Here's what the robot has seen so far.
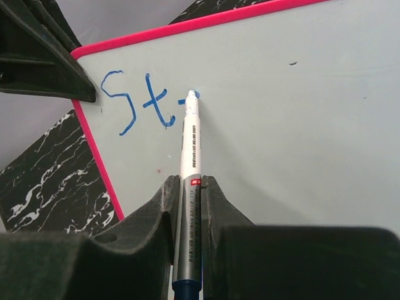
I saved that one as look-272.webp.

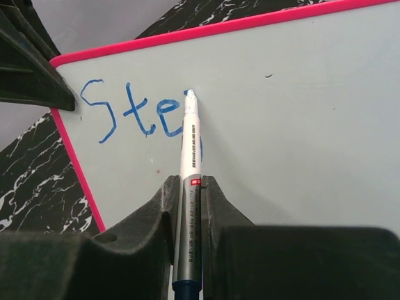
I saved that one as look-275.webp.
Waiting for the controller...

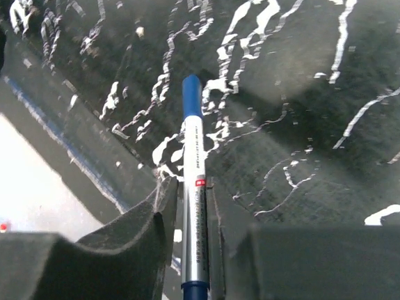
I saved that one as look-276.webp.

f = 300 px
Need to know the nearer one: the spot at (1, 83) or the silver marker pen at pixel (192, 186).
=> The silver marker pen at pixel (192, 186).
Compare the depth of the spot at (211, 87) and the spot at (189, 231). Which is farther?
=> The spot at (211, 87).
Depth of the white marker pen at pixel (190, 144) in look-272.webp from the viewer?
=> 151 millimeters.
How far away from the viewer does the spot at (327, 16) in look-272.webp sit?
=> 153 millimeters.
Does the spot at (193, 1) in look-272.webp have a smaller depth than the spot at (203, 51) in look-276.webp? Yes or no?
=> No.
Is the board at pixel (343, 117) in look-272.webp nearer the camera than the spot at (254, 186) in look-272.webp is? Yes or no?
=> Yes.
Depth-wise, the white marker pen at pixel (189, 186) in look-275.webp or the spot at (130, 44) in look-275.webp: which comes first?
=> The white marker pen at pixel (189, 186) in look-275.webp.
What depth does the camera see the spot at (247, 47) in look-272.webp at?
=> 172 millimeters.
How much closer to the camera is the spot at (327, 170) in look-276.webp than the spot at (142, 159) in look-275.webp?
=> 41 millimeters.
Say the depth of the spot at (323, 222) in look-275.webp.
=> 207 millimeters.
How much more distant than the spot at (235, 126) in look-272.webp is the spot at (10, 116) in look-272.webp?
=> 402 millimeters.
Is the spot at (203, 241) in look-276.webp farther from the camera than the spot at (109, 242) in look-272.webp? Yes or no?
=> Yes.
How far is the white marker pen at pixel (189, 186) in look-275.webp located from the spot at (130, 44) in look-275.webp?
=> 113 millimeters.
